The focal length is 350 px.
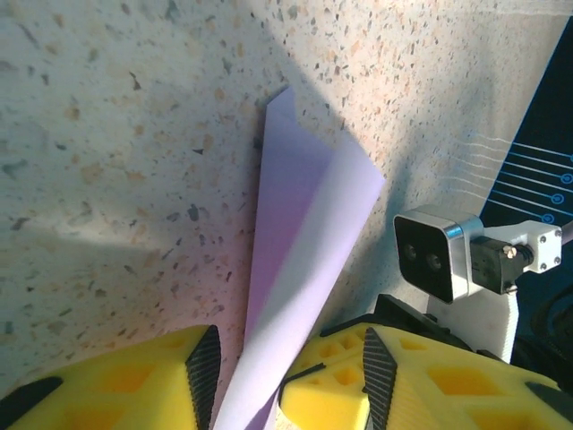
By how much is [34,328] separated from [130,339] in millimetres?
24

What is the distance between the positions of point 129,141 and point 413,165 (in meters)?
0.18

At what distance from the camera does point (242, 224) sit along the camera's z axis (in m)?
0.11

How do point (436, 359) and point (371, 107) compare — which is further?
point (371, 107)

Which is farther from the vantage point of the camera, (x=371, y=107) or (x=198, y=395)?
(x=371, y=107)

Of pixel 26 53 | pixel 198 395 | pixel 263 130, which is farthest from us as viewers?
pixel 263 130

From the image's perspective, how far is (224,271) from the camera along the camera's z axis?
10.8 centimetres

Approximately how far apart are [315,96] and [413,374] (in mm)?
83

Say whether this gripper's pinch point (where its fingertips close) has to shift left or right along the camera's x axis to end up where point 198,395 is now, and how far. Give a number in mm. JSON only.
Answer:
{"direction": "left", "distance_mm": 20}

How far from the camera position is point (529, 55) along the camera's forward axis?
0.39 metres

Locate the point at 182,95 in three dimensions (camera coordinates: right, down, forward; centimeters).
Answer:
(-2.2, -2.6, 7.5)

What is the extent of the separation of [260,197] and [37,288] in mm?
61

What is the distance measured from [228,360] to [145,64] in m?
0.10

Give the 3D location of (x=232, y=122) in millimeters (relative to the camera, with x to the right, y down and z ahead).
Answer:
(-14, -23, 88)

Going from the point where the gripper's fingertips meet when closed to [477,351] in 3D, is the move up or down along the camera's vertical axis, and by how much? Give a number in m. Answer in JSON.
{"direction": "down", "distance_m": 0.035}

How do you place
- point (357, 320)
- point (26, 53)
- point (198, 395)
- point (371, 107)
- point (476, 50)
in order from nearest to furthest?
point (26, 53), point (198, 395), point (371, 107), point (357, 320), point (476, 50)

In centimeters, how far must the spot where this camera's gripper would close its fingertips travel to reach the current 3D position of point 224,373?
5.2

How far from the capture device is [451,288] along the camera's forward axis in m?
0.17

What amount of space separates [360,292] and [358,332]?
0.04 meters

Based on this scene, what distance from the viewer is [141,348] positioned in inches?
2.93

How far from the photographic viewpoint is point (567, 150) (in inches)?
22.87

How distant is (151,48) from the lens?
0.07m

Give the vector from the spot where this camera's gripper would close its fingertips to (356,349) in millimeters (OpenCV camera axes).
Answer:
(34, 33, 79)

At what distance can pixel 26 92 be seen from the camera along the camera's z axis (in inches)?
2.11

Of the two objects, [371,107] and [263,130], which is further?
[371,107]

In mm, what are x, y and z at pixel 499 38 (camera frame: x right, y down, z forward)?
(160, -133, 259)

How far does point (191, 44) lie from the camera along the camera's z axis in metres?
0.07
